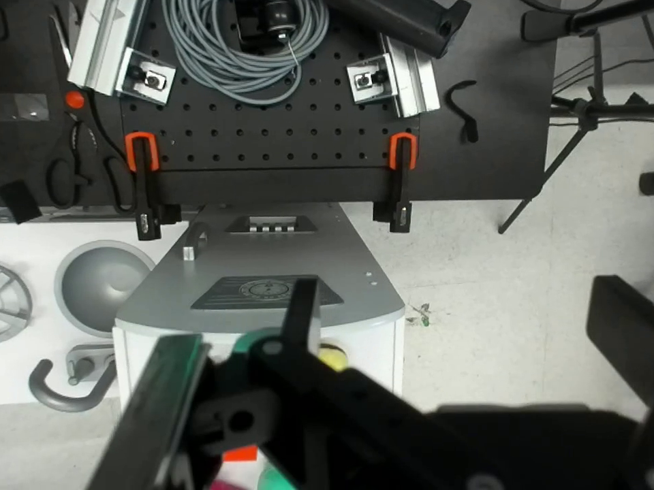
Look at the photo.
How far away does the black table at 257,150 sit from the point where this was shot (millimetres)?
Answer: ~533mm
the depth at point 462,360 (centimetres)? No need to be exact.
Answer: ~137cm
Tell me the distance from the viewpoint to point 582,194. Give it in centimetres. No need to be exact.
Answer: ~128cm
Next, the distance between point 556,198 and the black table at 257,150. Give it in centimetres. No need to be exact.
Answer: ~101cm
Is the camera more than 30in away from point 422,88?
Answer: no
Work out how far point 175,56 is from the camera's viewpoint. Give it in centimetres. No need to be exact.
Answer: ~50cm
